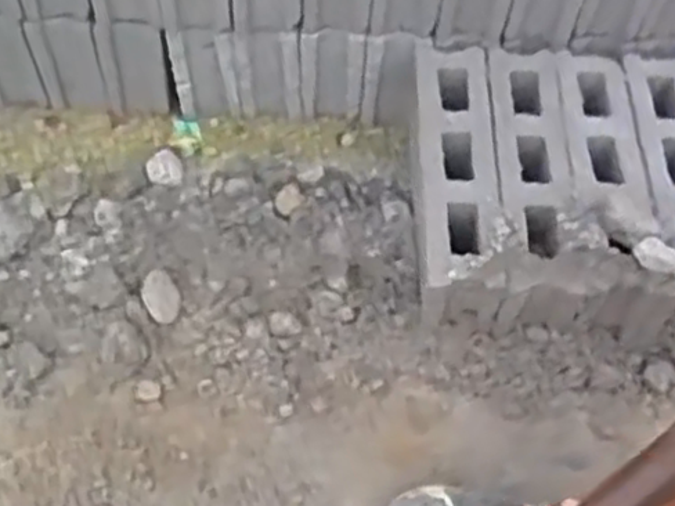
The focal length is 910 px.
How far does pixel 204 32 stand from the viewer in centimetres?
134.9

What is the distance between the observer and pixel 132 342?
48.98 inches

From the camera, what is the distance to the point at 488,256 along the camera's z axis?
115.6 cm

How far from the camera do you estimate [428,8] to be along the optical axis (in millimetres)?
1312

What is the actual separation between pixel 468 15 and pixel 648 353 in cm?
54.4

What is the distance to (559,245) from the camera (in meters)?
1.157

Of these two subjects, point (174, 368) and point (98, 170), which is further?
point (98, 170)

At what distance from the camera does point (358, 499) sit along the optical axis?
1.221 meters

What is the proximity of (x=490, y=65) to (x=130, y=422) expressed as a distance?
28.44 inches

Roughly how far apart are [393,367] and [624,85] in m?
0.535

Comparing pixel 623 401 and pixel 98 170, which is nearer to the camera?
pixel 623 401

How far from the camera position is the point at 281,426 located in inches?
48.65

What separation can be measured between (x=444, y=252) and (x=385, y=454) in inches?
11.80

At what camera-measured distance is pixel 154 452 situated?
121.5 centimetres

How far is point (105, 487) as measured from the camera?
1.188m

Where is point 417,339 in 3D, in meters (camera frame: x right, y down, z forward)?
(0.110, 0.119, 1.258)

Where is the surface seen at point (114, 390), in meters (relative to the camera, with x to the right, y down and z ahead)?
(-0.306, 0.188, 1.256)

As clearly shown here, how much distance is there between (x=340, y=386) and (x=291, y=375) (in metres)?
0.071

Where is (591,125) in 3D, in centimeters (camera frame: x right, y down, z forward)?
(36.1, -18.2, 129.2)

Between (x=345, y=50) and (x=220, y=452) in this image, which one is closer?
(x=220, y=452)

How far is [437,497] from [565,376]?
0.838 feet
